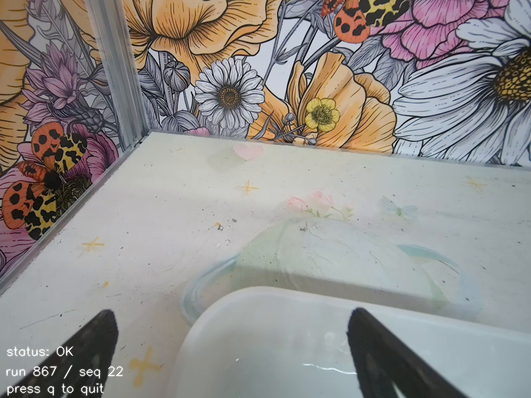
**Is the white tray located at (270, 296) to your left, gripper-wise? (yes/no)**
No.

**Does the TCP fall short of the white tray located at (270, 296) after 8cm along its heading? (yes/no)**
No.

